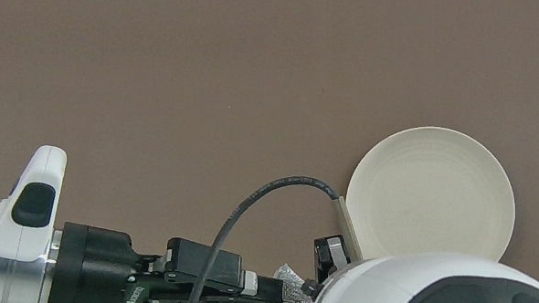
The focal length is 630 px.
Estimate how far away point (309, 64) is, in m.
0.89
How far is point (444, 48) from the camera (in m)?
0.89
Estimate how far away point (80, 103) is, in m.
0.88
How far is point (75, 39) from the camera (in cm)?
88.6
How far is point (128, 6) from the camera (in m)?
0.89
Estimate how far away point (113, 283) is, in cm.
44.9
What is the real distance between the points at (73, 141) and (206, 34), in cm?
23.9
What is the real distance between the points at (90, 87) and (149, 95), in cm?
8.3
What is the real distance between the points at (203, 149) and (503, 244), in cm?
43.1
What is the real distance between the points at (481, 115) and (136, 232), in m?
0.51
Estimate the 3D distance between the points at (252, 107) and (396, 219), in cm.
25.5
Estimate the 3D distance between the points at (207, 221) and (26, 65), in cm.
34.2
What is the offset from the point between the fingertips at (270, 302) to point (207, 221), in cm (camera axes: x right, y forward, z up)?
-11.0, 33.0, 7.1
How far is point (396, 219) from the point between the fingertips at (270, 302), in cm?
36.3
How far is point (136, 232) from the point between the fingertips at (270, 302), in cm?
39.1
